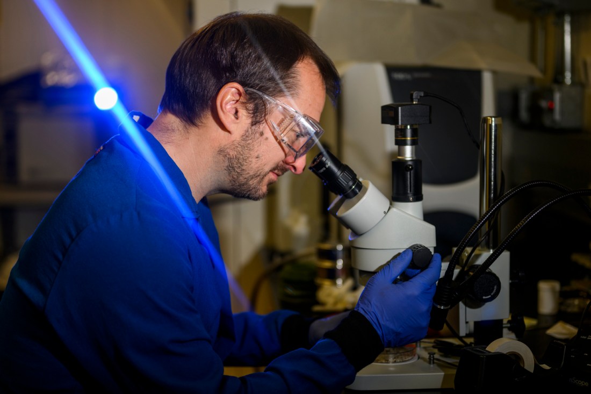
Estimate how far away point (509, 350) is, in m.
0.980
